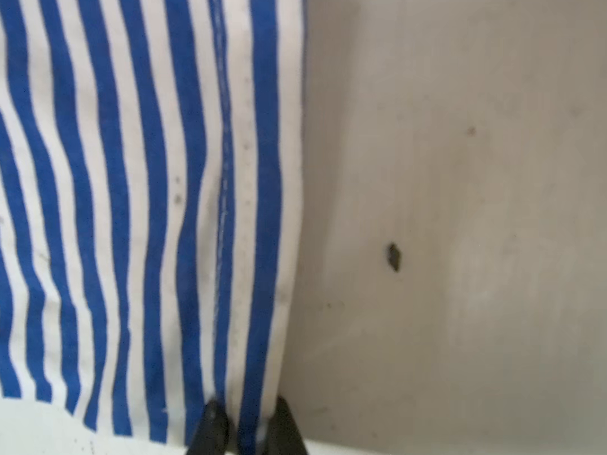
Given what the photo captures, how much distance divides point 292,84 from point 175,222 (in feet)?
0.117

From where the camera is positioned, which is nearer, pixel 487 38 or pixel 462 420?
pixel 487 38

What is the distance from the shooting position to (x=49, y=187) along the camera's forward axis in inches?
2.90

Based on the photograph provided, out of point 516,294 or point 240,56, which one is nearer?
point 240,56

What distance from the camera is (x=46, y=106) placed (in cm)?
6.6

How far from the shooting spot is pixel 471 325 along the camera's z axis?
0.281 feet

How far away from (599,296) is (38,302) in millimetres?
121

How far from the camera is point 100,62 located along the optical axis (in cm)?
6.4

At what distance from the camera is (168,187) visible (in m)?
0.074

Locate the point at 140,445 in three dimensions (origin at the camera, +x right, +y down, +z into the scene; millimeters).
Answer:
(-47, 58, 104)

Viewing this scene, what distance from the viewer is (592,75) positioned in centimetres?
6.8

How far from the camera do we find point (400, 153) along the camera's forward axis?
73 millimetres

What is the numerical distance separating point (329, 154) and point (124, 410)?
0.080m

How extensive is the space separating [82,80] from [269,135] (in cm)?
3.7

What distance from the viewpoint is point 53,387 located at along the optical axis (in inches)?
3.67

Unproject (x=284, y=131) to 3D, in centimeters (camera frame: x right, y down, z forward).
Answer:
(-0.4, -1.6, 6.8)

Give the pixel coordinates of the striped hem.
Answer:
(248, 425)
